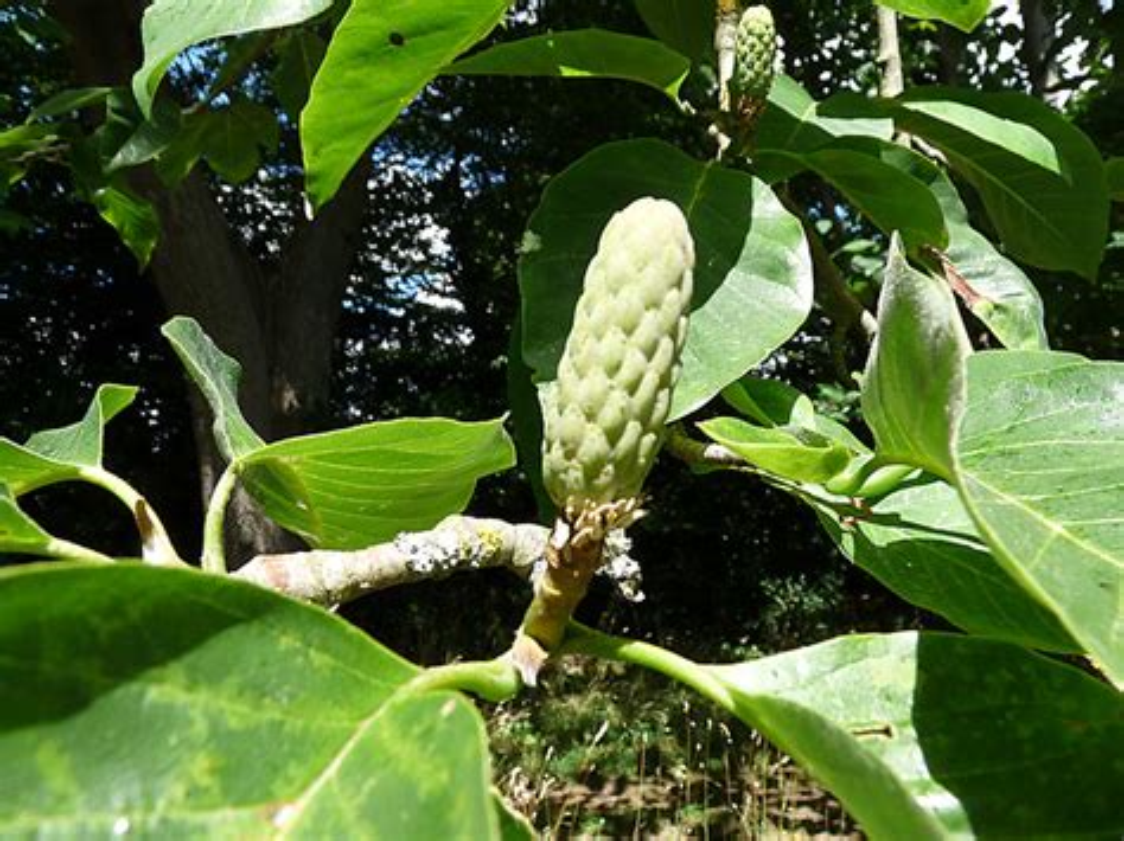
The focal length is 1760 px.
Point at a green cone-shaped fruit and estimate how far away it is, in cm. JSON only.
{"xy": [620, 358], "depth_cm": 41.1}
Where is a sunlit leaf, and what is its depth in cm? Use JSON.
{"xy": [582, 60], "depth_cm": 61.7}
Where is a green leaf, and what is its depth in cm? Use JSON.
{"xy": [724, 259], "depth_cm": 57.0}
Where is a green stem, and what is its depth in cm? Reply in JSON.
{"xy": [648, 662], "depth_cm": 43.4}
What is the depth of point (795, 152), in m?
0.642
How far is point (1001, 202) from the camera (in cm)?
79.4
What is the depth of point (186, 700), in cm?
37.0
